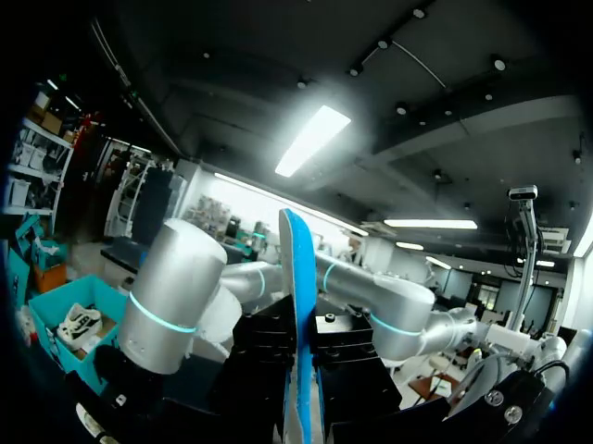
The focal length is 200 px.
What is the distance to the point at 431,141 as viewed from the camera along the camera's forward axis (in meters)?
1.659

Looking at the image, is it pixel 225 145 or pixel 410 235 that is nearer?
pixel 225 145

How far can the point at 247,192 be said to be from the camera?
500.3 cm

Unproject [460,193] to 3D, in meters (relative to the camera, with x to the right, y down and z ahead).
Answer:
(2.890, -0.606, 2.652)

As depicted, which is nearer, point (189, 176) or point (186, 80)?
point (186, 80)

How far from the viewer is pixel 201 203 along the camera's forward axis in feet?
15.042

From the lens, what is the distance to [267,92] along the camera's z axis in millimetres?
2230

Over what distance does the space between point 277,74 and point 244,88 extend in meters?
0.634

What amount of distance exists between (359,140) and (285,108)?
46.67 inches

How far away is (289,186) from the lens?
16.075 feet

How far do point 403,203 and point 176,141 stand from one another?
5.800m

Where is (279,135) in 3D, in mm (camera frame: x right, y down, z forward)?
(-393, -1609, 3159)

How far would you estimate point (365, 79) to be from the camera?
157.5cm

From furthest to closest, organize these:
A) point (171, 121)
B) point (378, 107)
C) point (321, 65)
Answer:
point (171, 121) > point (378, 107) > point (321, 65)

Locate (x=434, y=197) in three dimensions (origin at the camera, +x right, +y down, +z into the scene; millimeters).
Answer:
(2614, -586, 3206)

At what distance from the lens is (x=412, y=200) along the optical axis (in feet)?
11.857

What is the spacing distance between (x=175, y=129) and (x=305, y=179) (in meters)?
3.493

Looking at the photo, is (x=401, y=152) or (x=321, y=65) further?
(x=401, y=152)

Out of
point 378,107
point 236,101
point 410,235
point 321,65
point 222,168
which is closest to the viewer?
point 321,65

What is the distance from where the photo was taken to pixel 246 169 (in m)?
4.582

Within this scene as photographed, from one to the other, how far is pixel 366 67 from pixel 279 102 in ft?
4.492

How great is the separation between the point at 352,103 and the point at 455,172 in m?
1.906

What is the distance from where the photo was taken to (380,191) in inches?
151.69
